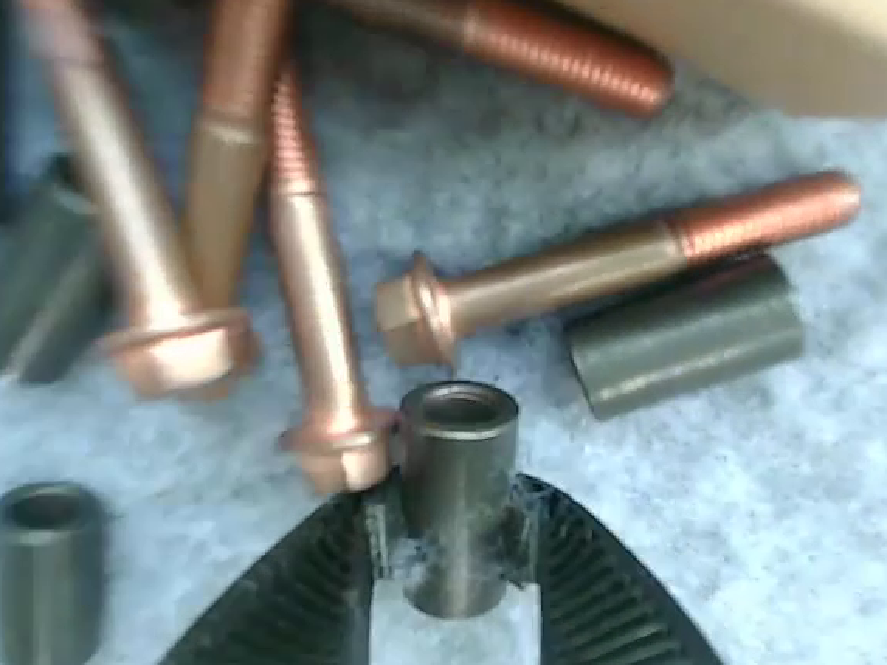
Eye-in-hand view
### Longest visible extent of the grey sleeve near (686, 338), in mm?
I make the grey sleeve near (686, 338) about 37 mm.

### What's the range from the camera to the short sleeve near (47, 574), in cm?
It's roughly 12.7 cm from the lens.

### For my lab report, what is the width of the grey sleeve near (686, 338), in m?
roughly 0.019 m

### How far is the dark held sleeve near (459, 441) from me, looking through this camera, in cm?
It's about 10.1 cm away.

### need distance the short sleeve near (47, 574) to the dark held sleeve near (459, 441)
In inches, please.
About 3.3 in, straight-line.

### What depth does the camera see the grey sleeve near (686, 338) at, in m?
It's roughly 0.115 m from the lens.

